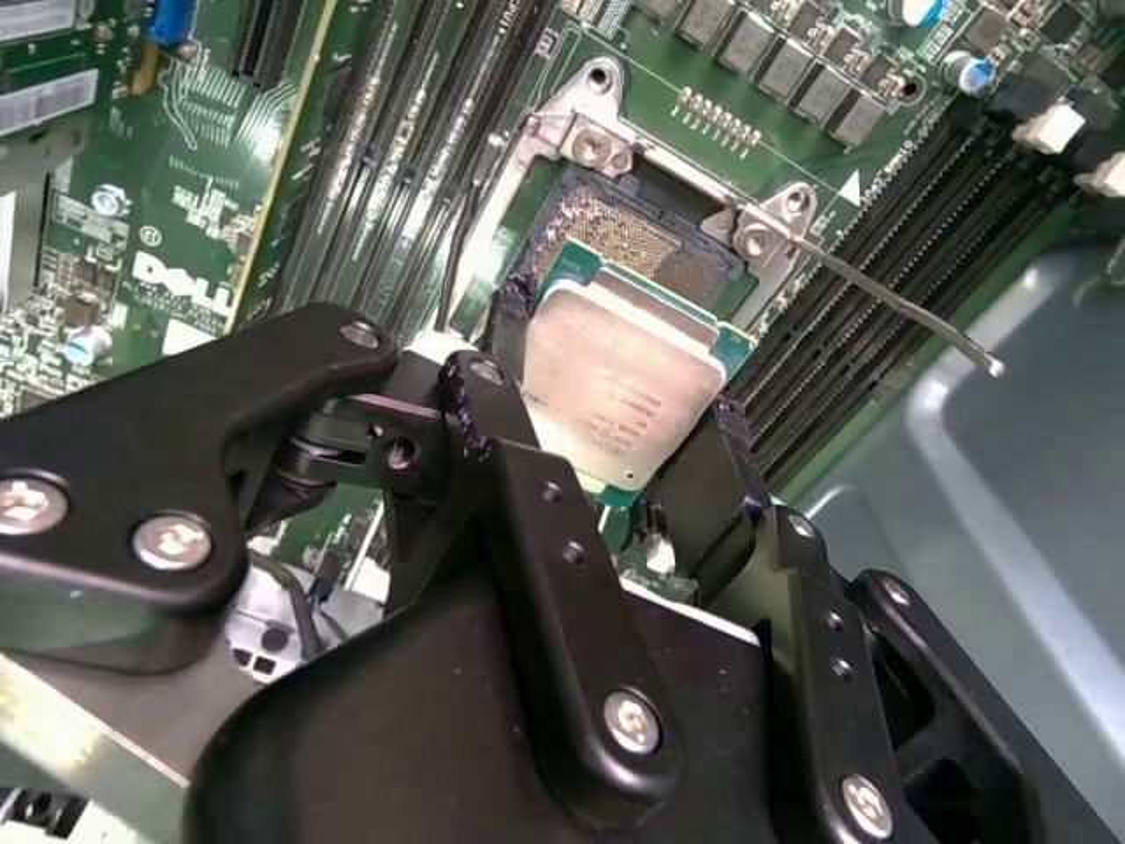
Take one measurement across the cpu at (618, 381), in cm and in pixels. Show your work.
Physical size ≈ 4.2 cm
Endpoints: (527, 326), (694, 427)
Size in pixels = √((694 - 527)² + (427 - 326)²) = 195 px
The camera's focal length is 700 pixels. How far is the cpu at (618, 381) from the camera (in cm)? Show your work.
Distance from the camera = focal length × physical size / size in pixels = 700 × 4.2 / 195 = 15.1 cm
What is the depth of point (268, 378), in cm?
8.7
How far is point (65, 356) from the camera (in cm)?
19.9
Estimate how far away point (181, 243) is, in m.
0.179
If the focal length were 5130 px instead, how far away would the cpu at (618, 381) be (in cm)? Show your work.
Distance from the camera = focal length × physical size / size in pixels = 5130 × 4.2 / 195 = 110.5 cm
